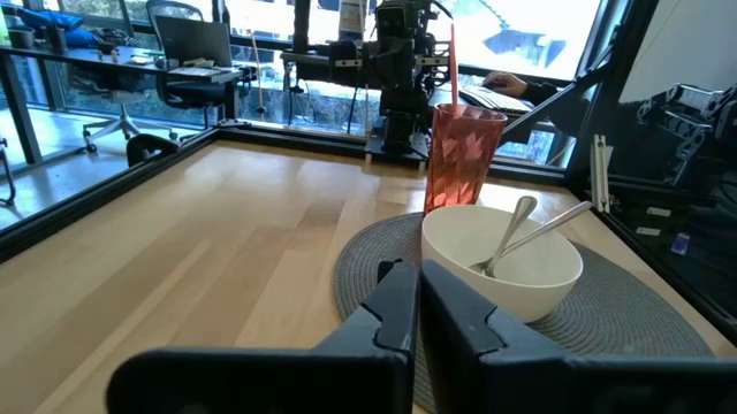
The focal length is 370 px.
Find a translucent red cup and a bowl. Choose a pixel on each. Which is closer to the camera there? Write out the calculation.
Translucent red cup: pixel (466, 130), depth: about 45.7 cm
Bowl: pixel (538, 270), depth: about 39.5 cm
Depths: 39.5 < 45.7
Answer: bowl
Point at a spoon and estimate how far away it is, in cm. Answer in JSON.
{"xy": [525, 206], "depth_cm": 40.5}
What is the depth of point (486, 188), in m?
0.69
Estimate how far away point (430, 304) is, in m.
0.08
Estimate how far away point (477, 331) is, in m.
0.06
